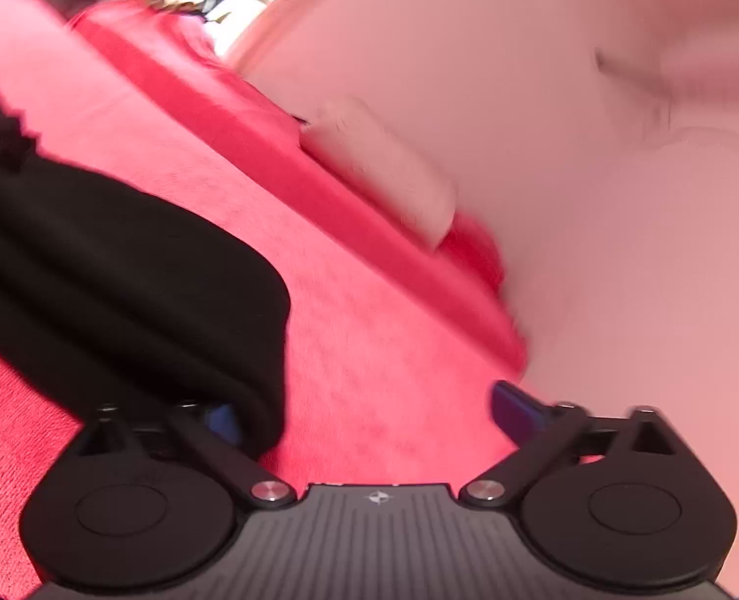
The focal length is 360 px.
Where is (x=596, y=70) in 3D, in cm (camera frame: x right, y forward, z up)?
(103.3, 119.2, 105.2)

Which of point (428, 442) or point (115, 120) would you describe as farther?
point (115, 120)

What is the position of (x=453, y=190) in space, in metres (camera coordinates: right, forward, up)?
(0.250, 1.051, 0.328)

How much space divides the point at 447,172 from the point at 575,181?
0.604m

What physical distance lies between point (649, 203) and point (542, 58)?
0.790 metres

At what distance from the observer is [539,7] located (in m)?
1.108

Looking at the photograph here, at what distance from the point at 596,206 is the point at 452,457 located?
1390 mm

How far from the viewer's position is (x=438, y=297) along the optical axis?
3.063 feet

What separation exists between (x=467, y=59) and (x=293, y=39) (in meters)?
0.745

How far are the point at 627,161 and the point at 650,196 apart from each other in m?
0.330

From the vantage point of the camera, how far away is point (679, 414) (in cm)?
53.9

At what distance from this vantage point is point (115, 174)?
24.3 centimetres

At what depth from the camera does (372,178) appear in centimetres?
93.3

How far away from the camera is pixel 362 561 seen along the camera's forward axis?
41 millimetres

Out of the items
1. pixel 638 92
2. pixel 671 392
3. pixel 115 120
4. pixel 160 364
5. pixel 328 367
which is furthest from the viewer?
pixel 638 92

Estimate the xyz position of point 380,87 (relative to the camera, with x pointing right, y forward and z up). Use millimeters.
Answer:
(39, 1331, 875)

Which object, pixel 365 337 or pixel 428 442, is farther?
pixel 365 337

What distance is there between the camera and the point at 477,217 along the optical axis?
1518 mm

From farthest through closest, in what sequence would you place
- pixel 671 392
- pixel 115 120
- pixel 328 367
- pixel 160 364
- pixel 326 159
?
pixel 326 159 > pixel 671 392 > pixel 115 120 > pixel 328 367 > pixel 160 364

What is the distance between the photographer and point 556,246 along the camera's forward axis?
4.393 ft

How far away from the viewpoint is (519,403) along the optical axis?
0.360 feet

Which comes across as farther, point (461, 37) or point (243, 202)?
point (461, 37)

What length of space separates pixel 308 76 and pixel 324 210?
88.0cm
